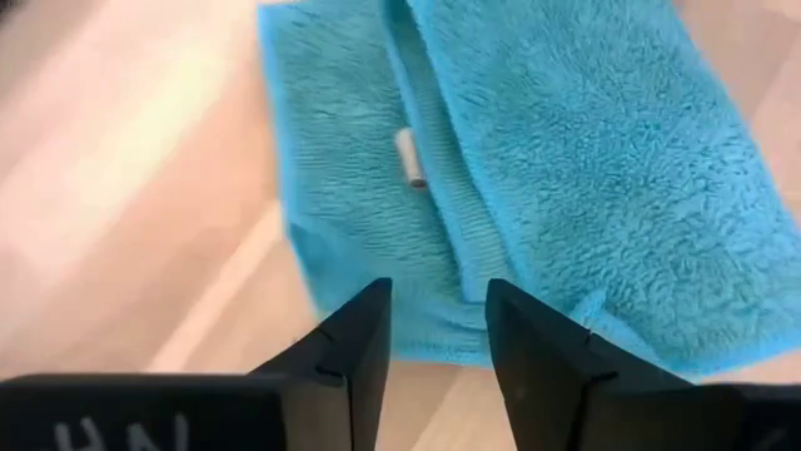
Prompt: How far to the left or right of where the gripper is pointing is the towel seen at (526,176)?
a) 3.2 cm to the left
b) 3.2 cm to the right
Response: b

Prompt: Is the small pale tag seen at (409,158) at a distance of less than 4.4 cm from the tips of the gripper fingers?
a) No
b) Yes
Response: a

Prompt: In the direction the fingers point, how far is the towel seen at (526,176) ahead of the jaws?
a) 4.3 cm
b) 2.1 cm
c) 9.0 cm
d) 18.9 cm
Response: a

